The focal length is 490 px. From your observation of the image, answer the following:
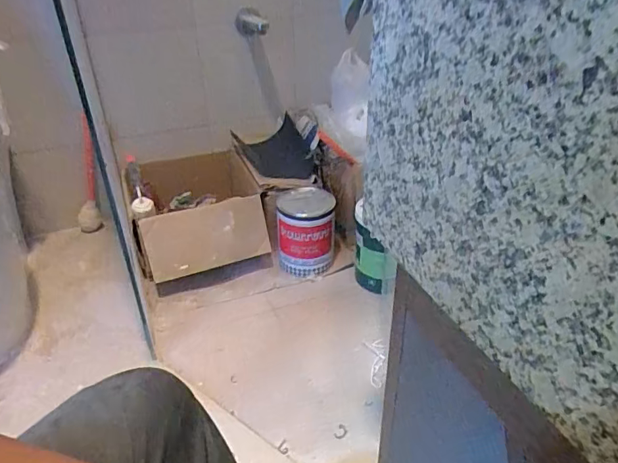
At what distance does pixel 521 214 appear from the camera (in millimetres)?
220

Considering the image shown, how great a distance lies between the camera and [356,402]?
1.059m

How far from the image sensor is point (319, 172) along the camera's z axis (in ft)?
4.944

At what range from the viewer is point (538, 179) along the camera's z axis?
0.677 ft

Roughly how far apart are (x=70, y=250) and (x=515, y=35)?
1.610 m

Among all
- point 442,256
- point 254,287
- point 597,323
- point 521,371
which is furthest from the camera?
point 254,287

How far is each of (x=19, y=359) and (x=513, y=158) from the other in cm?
123.1

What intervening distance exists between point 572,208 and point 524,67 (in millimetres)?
61

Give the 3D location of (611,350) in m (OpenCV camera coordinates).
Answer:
(0.119, 0.047, 0.191)

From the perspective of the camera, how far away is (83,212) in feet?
5.197

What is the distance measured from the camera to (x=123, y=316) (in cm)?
126.6

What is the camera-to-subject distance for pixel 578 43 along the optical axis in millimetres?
175

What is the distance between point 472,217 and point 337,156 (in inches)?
47.50

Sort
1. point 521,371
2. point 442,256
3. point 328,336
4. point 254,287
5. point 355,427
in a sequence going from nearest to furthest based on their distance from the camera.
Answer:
point 521,371
point 442,256
point 355,427
point 328,336
point 254,287

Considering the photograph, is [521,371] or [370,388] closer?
[521,371]

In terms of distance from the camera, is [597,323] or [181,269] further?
[181,269]

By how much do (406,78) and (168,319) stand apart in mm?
1150

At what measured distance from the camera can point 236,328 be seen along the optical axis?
1.262 metres

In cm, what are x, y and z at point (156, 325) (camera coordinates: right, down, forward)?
(-40.3, 24.8, 128.7)

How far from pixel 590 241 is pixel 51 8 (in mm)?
1225

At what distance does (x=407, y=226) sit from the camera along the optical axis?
32.0cm

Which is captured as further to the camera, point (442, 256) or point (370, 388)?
point (370, 388)

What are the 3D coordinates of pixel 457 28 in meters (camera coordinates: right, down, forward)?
(0.071, -0.096, 0.230)
